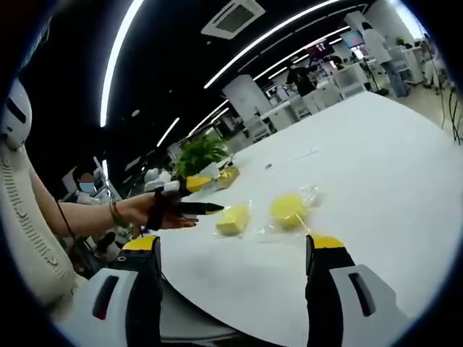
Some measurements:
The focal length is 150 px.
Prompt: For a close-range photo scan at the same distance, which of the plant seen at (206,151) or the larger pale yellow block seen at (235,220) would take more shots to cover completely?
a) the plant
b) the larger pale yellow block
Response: a) the plant

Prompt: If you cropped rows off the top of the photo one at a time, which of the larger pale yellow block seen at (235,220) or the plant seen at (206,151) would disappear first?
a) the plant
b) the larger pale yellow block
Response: a) the plant

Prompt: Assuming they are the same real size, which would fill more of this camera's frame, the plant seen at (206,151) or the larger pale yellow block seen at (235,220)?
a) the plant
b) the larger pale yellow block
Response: b) the larger pale yellow block

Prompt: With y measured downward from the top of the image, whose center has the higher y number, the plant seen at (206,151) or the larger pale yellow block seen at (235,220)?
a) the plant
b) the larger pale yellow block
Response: b) the larger pale yellow block

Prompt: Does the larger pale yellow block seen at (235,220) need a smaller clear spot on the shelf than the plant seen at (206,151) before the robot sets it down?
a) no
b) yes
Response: b) yes

